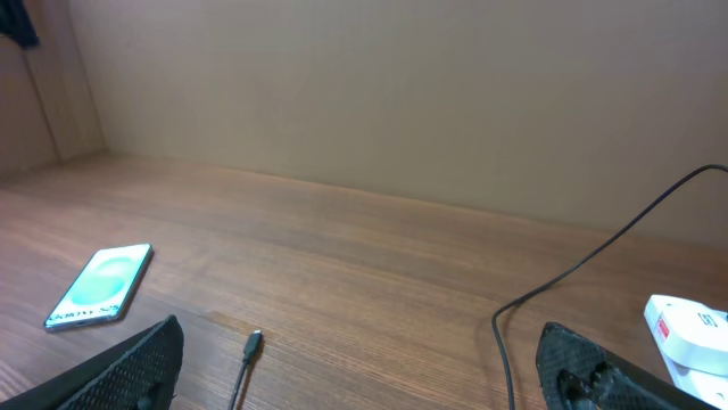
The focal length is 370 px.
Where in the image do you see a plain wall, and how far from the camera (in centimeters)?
(397, 92), 59.7 centimeters

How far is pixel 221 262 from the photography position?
0.468 metres

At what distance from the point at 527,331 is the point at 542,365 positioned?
299 mm

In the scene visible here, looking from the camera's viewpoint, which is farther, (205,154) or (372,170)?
(205,154)

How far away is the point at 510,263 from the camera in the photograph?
18.37 inches

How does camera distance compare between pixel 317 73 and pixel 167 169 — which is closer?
pixel 317 73

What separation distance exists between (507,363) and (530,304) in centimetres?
9.5

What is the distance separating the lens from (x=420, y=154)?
622 millimetres

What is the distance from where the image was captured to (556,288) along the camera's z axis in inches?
16.43

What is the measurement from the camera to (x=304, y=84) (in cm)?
66.0

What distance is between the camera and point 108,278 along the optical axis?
1.390 feet

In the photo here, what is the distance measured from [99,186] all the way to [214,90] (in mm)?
290

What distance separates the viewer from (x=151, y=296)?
406 mm

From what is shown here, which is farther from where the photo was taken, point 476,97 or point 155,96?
point 155,96

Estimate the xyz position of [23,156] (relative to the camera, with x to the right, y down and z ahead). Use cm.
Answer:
(-73.6, -10.5, 79.8)

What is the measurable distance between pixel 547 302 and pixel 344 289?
222 mm

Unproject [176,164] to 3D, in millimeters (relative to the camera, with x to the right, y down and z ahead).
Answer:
(-417, -91, 834)

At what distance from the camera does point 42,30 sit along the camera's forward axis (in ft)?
2.604
